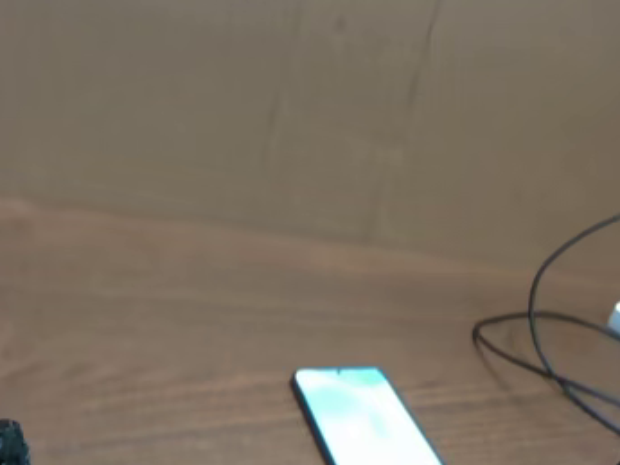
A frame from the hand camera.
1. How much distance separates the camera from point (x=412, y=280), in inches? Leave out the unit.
25
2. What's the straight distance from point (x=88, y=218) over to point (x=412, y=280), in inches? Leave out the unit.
13
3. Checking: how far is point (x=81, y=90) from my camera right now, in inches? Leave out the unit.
22
